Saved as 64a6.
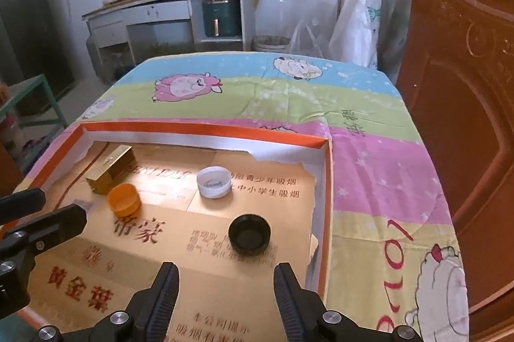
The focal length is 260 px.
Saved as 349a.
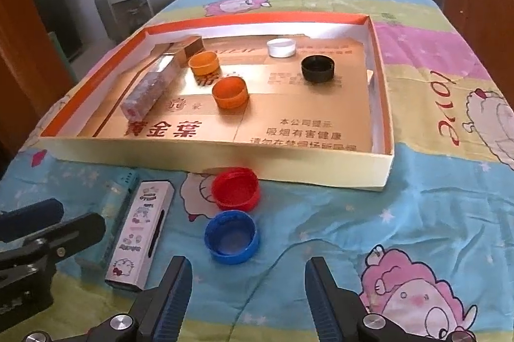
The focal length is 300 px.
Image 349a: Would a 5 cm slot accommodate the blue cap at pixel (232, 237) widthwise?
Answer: Yes.
